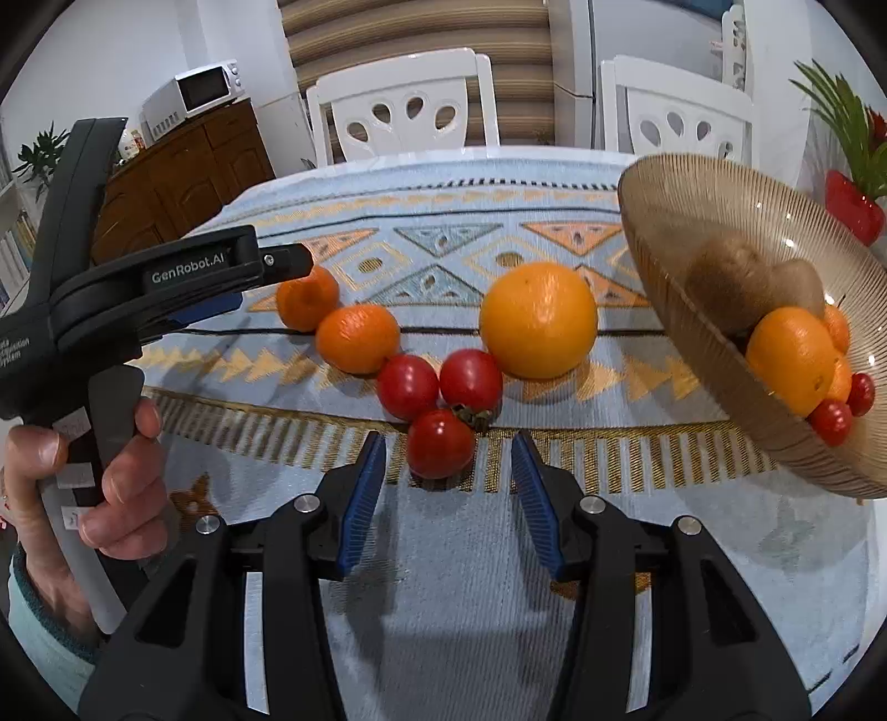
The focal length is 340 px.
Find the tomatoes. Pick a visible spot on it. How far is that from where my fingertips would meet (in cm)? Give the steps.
Where the fingertips would meet: pixel (446, 450), depth ≈ 12.9 cm
Tomatoes: pixel (440, 443), depth ≈ 12.6 cm
Forward = object depth - fingertip depth = 12.6 - 12.9 = -0.3 cm
Right of the fingertips ≈ -0.2 cm
Down from the fingertips ≈ -0.3 cm
Total distance = √(forward² + right² + down²) = √((-0.3)² + (-0.2)² + (-0.3)²) = 0.5 cm
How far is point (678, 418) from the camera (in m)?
0.136
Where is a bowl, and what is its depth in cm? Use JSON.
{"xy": [720, 221], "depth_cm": 19.2}
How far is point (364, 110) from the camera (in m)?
0.537
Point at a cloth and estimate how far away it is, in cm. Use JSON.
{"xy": [443, 582], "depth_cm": 11.1}
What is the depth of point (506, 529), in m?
0.121
